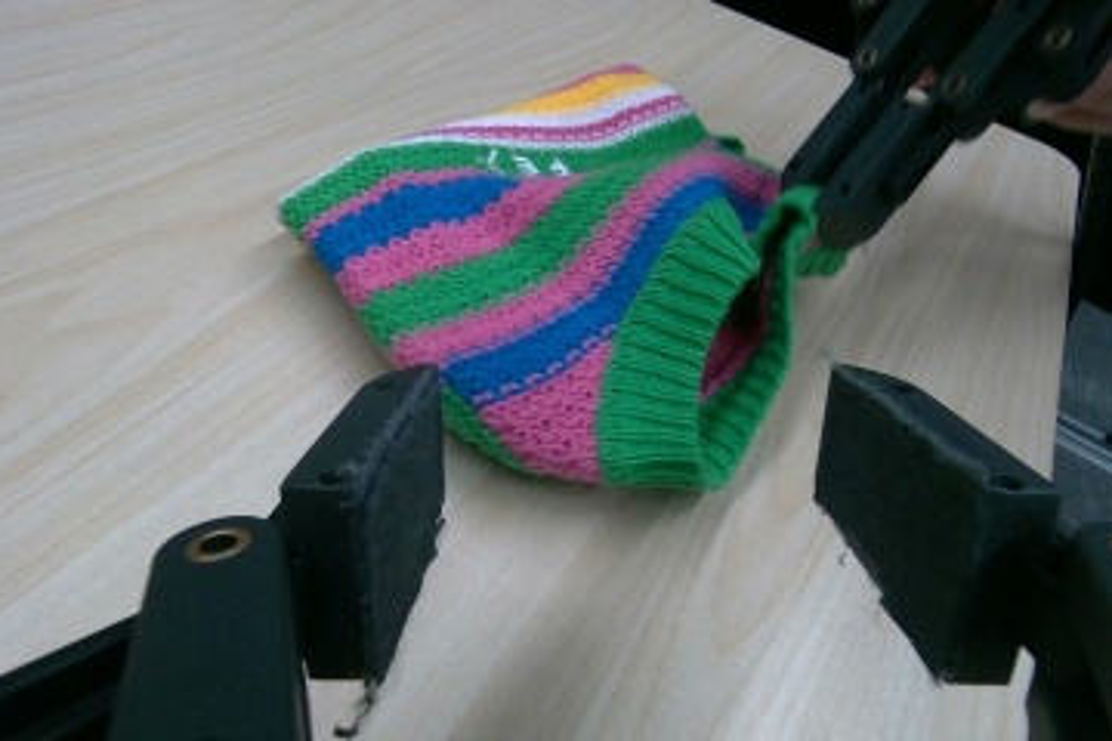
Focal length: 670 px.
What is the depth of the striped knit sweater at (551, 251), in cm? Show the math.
True size ~ 12.8 cm
Edge pixels: (403, 142), (764, 407)
Apparent size = sqrt((764 - 403)**2 + (407 - 142)**2) = 448 px
Distance = focal length * true size / apparent size = 670 * 12.8 / 448 = 19.1 cm
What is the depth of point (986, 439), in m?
0.076
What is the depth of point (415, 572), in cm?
8.5
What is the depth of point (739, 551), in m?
0.167
